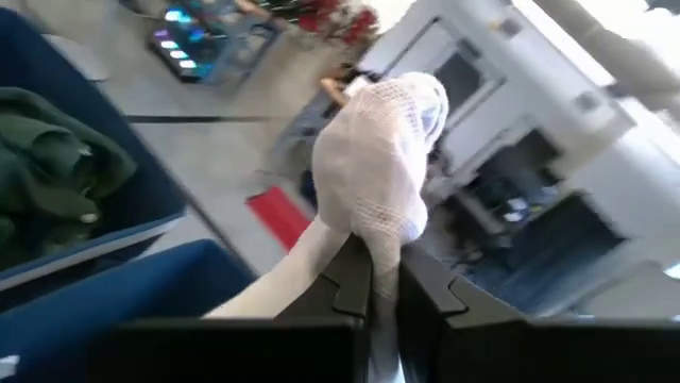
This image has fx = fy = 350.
The surface at 311,15 appears at a camera distance of 11.3ft.
The depth at the surface at 257,136 is 10.0ft.
The 3D distance between the surface at 311,15 and the surface at 248,49 comes to 2.5ft.
The distance of the surface at 257,136 from the surface at 402,60 is about 5.9ft.
In camera coordinates, the surface at 247,126 has a depth of 9.9ft.
Taking depth into account, the surface at 588,277 and the surface at 247,126 are 11.7ft apart.
